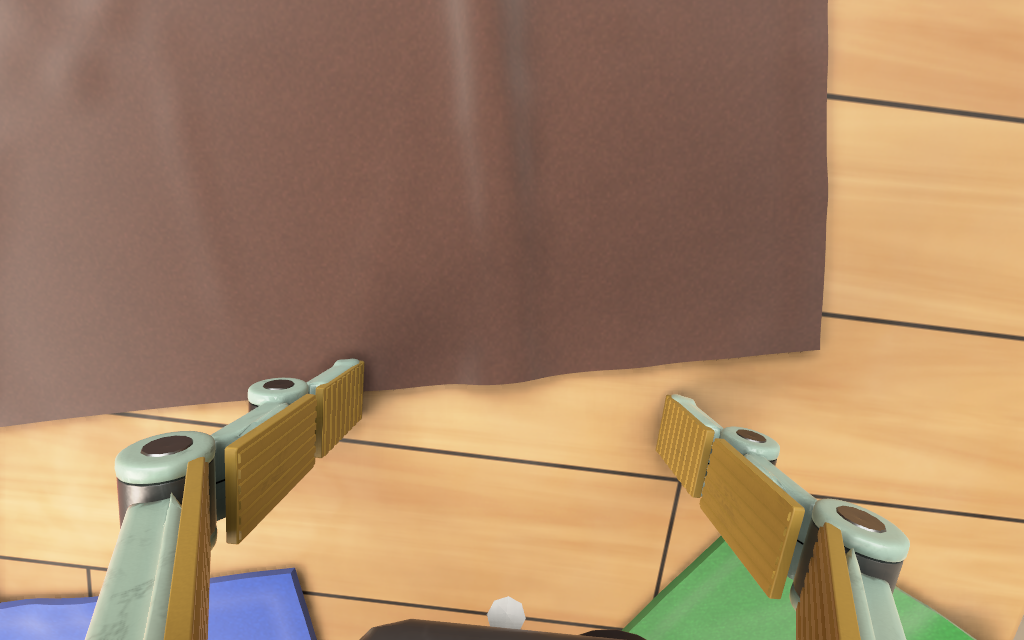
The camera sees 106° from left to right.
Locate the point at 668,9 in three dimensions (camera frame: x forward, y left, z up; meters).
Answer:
(0.171, -0.069, 0.137)

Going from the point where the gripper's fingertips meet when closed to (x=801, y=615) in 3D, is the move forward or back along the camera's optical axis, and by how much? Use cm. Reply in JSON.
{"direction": "back", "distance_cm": 9.3}

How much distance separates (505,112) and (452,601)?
0.265m

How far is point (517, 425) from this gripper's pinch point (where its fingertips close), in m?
0.014

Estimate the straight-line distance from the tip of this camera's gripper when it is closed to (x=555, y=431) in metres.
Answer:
0.029

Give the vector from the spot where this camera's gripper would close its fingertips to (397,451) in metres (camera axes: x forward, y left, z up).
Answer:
(0.014, 0.063, -0.025)

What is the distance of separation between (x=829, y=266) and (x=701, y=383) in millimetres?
84

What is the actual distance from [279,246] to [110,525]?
0.197 meters

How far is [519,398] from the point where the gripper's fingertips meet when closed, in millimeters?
10

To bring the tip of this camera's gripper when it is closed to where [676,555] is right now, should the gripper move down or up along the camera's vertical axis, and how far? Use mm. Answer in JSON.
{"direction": "down", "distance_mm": 88}

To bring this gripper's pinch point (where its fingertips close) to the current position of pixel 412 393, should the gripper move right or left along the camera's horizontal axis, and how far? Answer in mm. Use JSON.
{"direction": "left", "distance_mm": 54}

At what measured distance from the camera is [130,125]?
7.20 inches

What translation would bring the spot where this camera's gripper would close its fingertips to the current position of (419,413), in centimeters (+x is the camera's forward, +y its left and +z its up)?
(1.0, 5.0, -0.3)

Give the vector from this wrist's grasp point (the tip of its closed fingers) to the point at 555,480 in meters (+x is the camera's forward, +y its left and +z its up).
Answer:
(0.015, -0.024, -0.042)

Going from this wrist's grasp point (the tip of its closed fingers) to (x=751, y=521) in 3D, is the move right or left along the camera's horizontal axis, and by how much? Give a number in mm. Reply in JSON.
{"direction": "right", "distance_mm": 81}

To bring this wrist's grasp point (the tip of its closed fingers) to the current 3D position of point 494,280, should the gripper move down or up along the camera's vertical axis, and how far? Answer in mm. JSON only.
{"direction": "up", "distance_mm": 66}

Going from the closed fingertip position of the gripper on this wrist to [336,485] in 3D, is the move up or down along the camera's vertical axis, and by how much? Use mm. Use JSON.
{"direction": "down", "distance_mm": 46}

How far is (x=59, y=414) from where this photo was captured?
0.207 metres

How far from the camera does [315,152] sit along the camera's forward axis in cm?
18.4

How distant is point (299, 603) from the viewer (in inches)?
8.85
